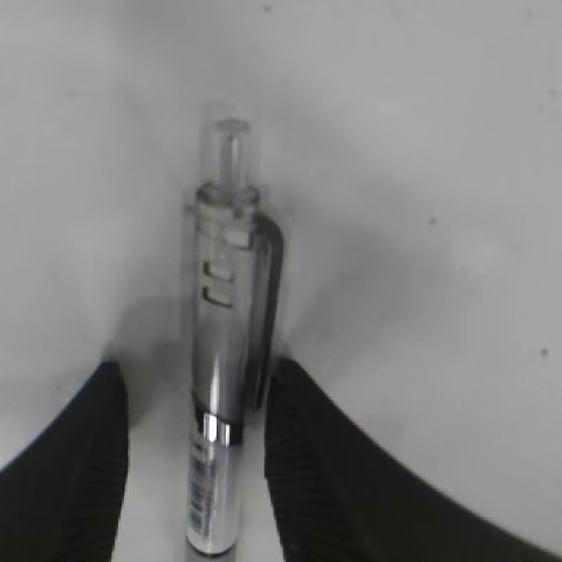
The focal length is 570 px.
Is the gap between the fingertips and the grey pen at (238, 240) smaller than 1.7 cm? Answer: no
